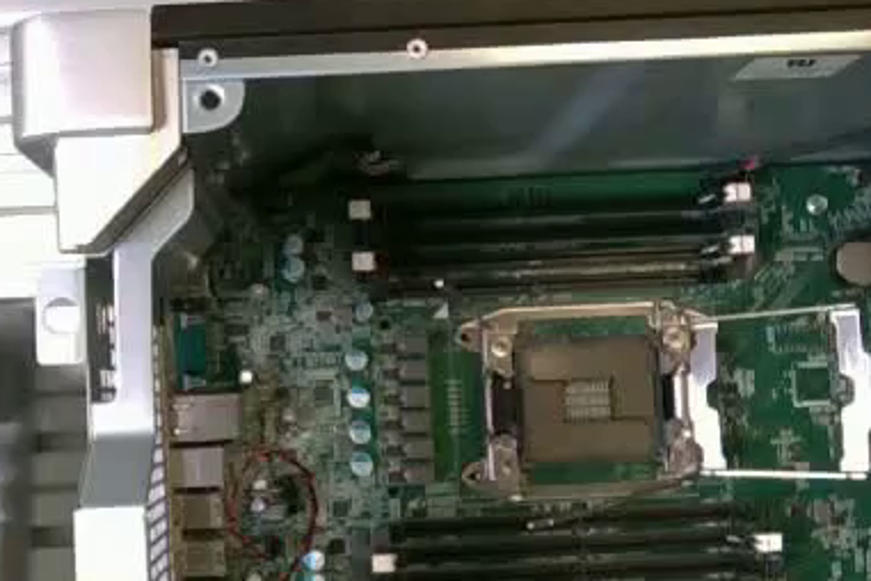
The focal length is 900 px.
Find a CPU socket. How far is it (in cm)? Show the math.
Position in the image: (586, 399)
Opposite edges: (486, 404), (691, 395)
Size in the image = √((691 − 486)² + (404 − 395)²) = 205 px
Actual size ≈ 8.2 cm
Depth = focal length × actual size ÷ size in the image = 900 × 8.2 ÷ 205 = 36.0 cm
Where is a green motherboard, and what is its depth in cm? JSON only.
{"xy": [460, 362], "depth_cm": 36.5}
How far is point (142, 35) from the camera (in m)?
0.215
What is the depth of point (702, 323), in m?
0.357
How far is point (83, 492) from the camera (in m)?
0.214
